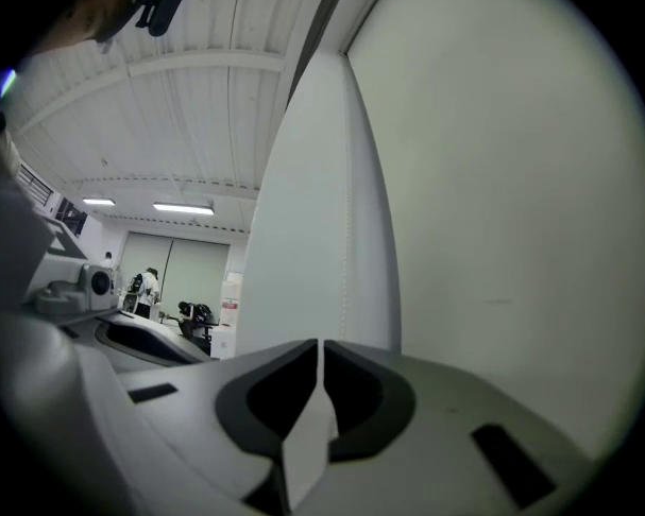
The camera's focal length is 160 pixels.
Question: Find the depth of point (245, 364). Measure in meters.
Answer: 0.065 m.

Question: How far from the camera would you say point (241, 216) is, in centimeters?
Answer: 301.3 cm.

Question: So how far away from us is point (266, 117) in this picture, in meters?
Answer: 1.173 m.

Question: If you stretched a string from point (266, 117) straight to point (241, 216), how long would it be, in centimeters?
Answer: 220.6 cm.

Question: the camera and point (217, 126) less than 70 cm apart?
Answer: No.

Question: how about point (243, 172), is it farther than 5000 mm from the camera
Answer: No.

